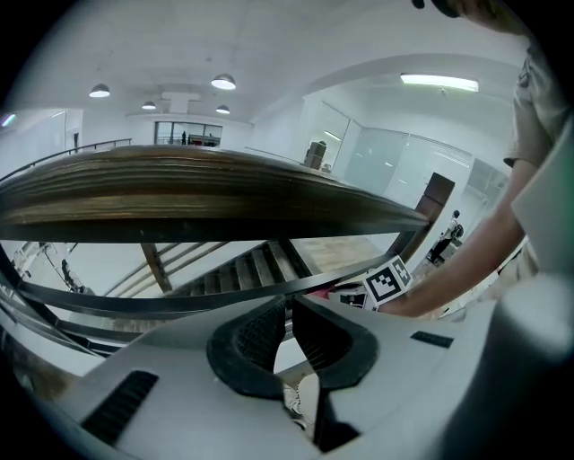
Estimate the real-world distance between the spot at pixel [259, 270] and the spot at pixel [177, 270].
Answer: About 140 centimeters
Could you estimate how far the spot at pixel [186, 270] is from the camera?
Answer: About 182 centimeters
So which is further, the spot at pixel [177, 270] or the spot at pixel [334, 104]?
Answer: The spot at pixel [334, 104]
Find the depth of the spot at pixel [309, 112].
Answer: About 220 centimeters
